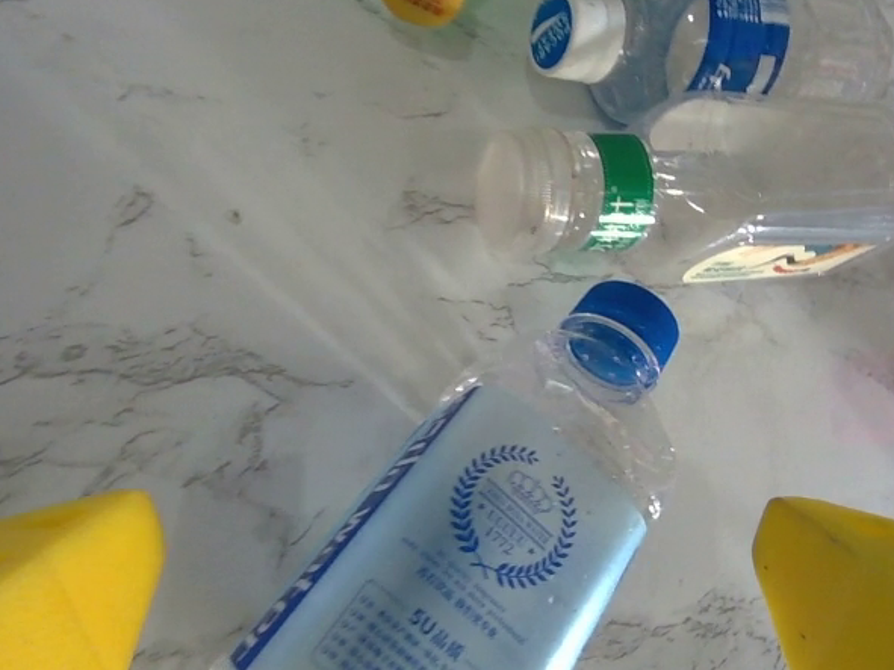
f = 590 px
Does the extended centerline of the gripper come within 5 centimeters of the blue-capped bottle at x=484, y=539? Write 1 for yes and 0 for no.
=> 1
